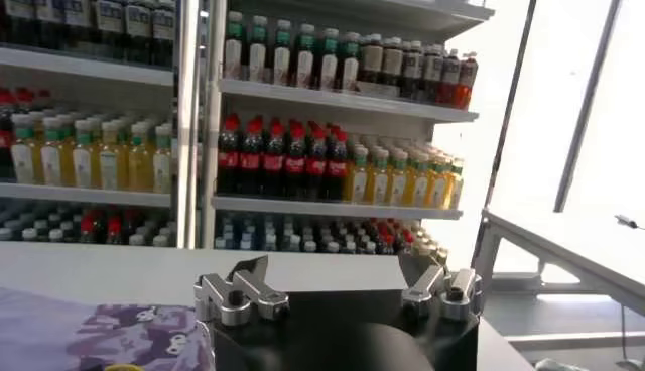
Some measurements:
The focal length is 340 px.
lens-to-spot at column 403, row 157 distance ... 1.128 m
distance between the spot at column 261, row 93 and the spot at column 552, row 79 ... 1.668 m
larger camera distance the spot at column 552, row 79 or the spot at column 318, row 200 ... the spot at column 552, row 79
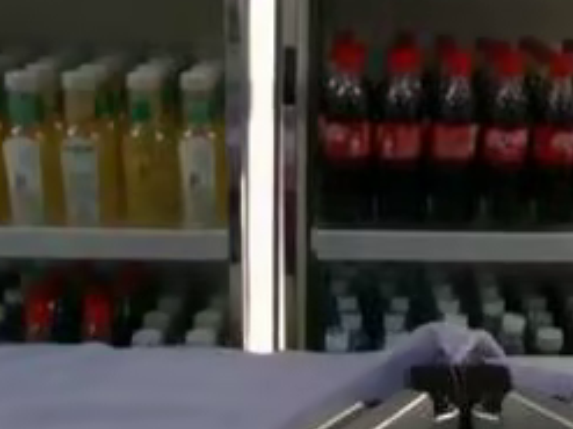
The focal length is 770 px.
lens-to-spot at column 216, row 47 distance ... 1.305 m
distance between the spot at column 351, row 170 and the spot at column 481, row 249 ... 0.200 m
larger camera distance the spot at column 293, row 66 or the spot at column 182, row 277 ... the spot at column 182, row 277
